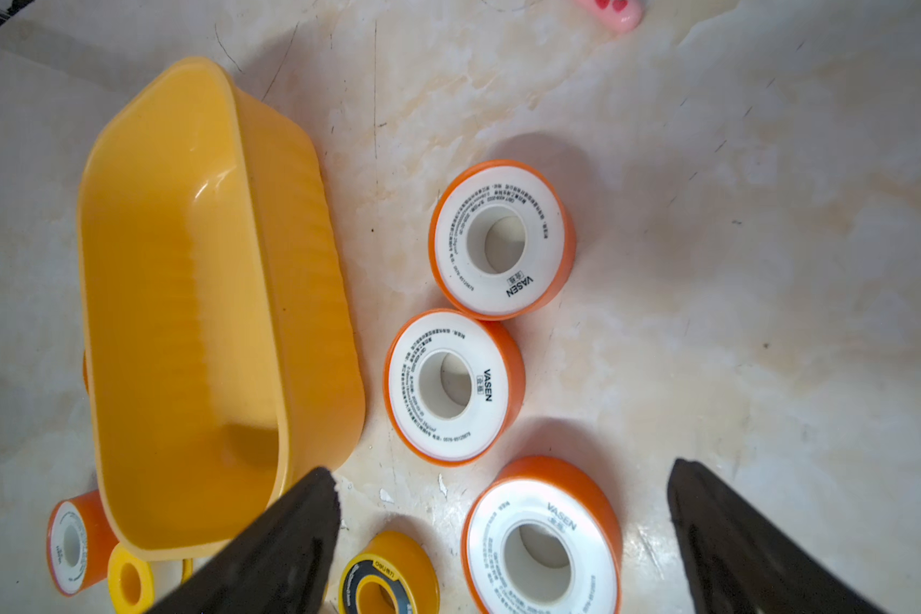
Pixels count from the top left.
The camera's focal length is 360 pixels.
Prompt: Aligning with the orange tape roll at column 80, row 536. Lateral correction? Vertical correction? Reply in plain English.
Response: 35.2 centimeters left and 22.4 centimeters down.

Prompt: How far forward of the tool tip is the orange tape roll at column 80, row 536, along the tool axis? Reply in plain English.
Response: 11.3 centimeters in the pointing direction.

